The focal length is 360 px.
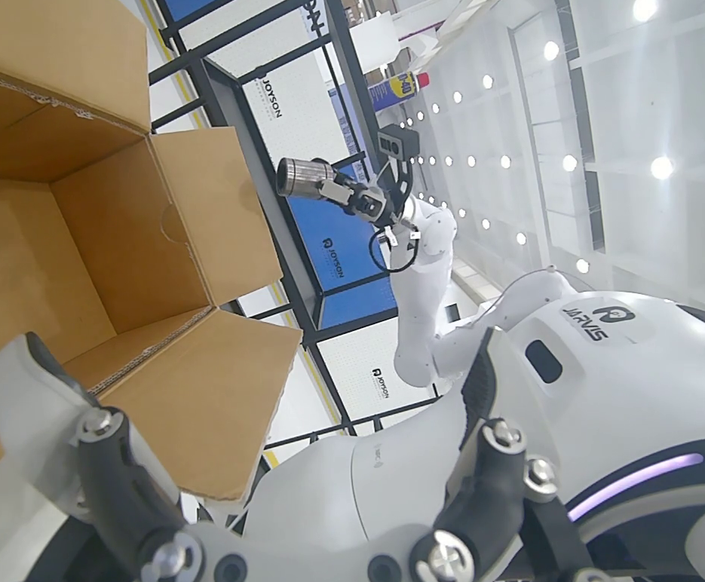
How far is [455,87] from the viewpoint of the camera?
6.14 m

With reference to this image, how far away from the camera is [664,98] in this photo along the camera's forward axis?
3.78m

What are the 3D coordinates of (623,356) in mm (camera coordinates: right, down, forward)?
(238, 58, 328)

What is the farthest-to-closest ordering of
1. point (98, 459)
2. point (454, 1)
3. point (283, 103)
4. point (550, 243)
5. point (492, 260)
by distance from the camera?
point (492, 260) > point (550, 243) > point (454, 1) > point (283, 103) > point (98, 459)

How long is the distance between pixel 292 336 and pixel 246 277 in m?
0.15

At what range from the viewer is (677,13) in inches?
131.84

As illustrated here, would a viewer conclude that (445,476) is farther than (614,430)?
Yes

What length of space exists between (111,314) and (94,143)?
0.718 feet

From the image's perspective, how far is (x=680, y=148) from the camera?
3838mm

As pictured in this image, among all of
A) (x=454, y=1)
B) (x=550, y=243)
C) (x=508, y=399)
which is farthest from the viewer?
(x=550, y=243)

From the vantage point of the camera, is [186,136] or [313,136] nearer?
[186,136]

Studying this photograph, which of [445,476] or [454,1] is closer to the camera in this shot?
[445,476]

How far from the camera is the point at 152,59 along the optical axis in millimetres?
2448

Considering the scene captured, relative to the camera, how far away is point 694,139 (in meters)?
3.69

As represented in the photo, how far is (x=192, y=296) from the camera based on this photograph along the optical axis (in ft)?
1.51

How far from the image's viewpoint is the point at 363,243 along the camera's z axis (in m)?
3.33

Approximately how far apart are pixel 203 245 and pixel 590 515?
504mm

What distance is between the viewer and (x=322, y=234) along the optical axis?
10.848ft

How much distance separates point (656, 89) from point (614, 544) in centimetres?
502.4

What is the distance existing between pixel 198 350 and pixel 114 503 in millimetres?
289

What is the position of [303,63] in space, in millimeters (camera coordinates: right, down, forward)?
(-387, -1800, 2907)

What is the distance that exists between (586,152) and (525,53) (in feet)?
4.90

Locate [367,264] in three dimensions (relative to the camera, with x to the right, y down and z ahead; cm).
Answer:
(13.4, -24.2, 337.6)
